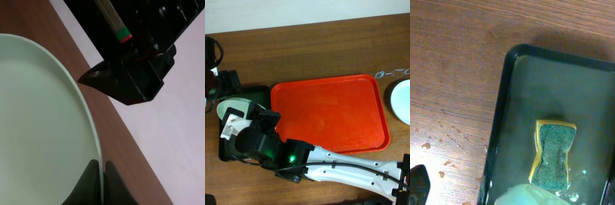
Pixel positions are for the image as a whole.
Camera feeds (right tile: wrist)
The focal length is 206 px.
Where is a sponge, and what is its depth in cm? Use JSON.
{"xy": [553, 156], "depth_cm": 28.5}
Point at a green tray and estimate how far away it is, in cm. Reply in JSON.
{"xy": [508, 83], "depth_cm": 30.5}
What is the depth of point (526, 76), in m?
0.306
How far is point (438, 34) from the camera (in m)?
0.313
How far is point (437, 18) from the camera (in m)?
0.312
